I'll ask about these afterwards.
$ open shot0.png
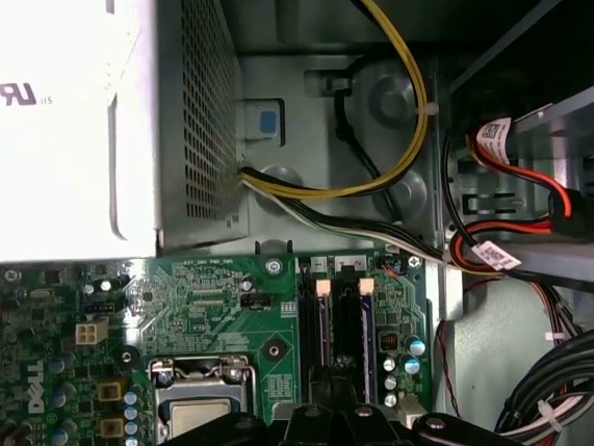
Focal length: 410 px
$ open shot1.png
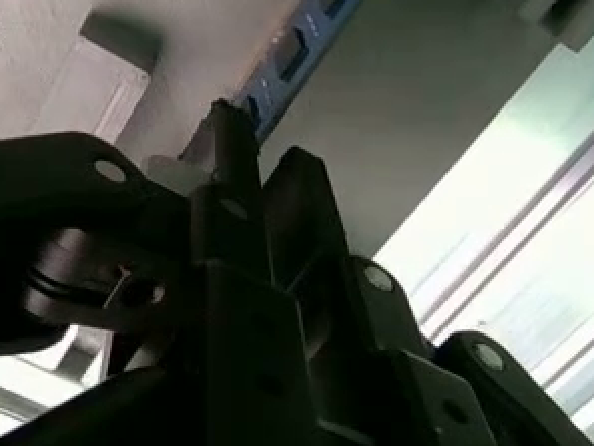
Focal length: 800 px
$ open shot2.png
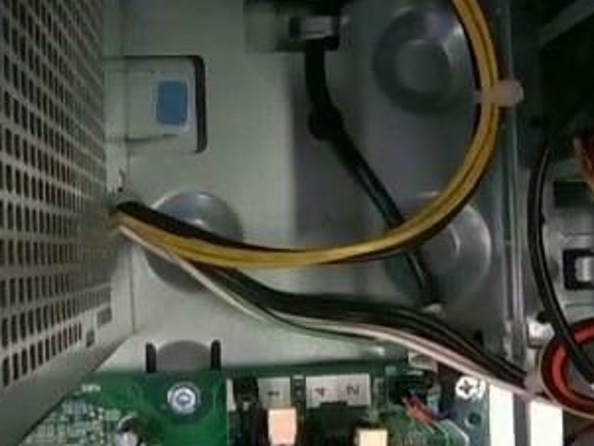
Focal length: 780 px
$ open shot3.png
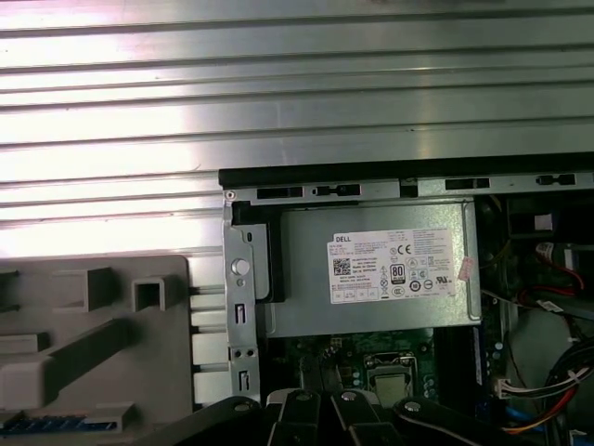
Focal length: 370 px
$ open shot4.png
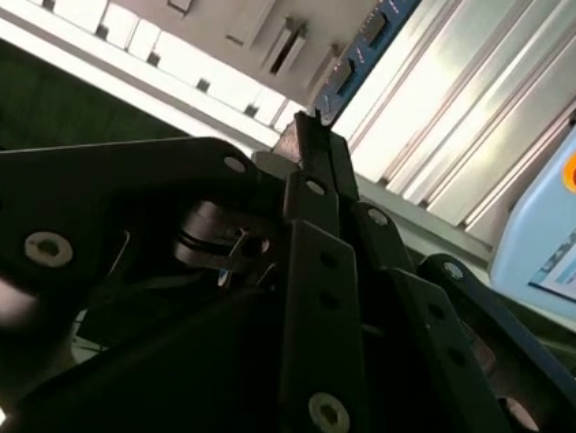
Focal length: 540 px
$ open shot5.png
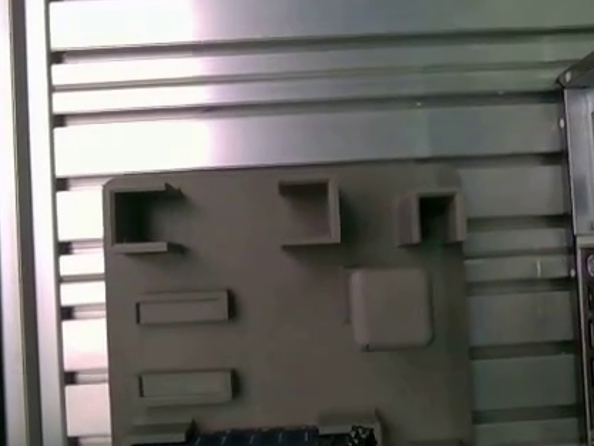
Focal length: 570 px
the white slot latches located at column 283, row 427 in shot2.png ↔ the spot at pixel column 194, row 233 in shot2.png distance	53 mm
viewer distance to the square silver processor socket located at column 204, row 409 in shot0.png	206 mm
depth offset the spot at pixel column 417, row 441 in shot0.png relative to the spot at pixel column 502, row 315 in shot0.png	-132 mm
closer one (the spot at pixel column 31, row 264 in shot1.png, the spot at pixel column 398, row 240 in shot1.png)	The spot at pixel column 31, row 264 in shot1.png
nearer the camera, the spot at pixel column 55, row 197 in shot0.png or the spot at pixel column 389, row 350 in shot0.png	The spot at pixel column 55, row 197 in shot0.png
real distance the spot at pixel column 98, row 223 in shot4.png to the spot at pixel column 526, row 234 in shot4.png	388 mm
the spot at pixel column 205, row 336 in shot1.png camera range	85 mm
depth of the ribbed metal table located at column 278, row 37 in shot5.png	358 mm
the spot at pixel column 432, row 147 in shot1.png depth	190 mm
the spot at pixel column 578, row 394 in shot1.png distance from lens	242 mm
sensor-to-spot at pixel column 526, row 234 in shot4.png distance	408 mm
